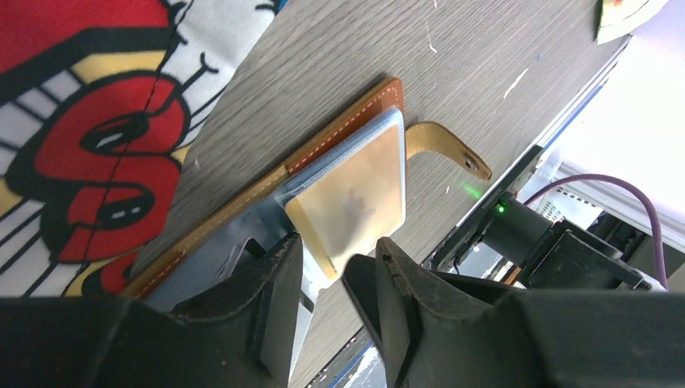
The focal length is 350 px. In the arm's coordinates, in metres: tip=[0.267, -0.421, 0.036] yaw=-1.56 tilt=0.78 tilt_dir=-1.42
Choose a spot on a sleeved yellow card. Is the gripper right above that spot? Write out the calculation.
Sleeved yellow card: at (351, 203)
Where the gripper would land: (332, 233)
Offset right in the picture ≈ 0.011 m
Offset up in the picture ≈ 0.011 m
Picture right, in the arm's axes = (cos(yaw), sin(yaw)) = (cos(-1.56), sin(-1.56)) = (0.011, -1.000)
Picture up, in the arm's axes = (-sin(yaw), cos(yaw)) = (1.000, 0.011)
Move = offset right · picture right + offset up · picture up = 0.011 · (0.011, -1.000) + 0.011 · (1.000, 0.011) = (0.011, -0.011) m
Target = tip + move = (0.267, -0.421) + (0.011, -0.011) = (0.278, -0.432) m
Distance to move = √(0.011² + (-0.011)²) = 0.016 m
Lined up (within 0.02 m)? 0.016 < 0.02, so yes
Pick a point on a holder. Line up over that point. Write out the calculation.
Holder: at (339, 133)
Where the gripper would land: (332, 233)
Offset right in the picture ≈ 0.009 m
Offset up in the picture ≈ 0.044 m
Picture right, in the arm's axes = (cos(yaw), sin(yaw)) = (cos(-1.56), sin(-1.56)) = (0.011, -1.000)
Picture up, in the arm's axes = (-sin(yaw), cos(yaw)) = (1.000, 0.011)
Move = offset right · picture right + offset up · picture up = 0.009 · (0.011, -1.000) + 0.044 · (1.000, 0.011) = (0.044, -0.009) m
Target = tip + move = (0.267, -0.421) + (0.044, -0.009) = (0.311, -0.430) m
Distance to move = √(0.044² + (-0.009)²) = 0.045 m
Already lined up (within 0.02 m)? 0.045 ≥ 0.02, so no
